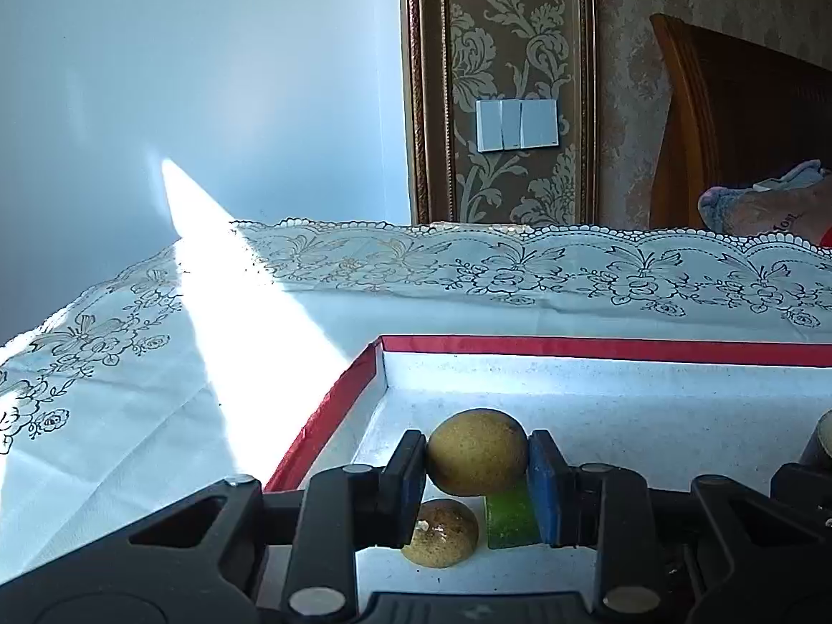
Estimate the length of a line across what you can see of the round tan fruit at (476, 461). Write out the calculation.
Actual size: about 2.4 cm
Edge pixels: (476, 409), (476, 495)
Size in pixels = 495 - 409 = 86 px
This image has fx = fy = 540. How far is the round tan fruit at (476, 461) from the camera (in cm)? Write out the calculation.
Distance = focal length * actual size / size in pixels = 540 * 2.4 / 86 = 15.1 cm
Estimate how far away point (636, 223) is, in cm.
123.1
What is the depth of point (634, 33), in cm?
104.1
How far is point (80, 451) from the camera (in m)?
0.246
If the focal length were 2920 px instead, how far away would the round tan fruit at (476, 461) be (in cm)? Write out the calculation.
Distance = focal length * actual size / size in pixels = 2920 * 2.4 / 86 = 81.5 cm
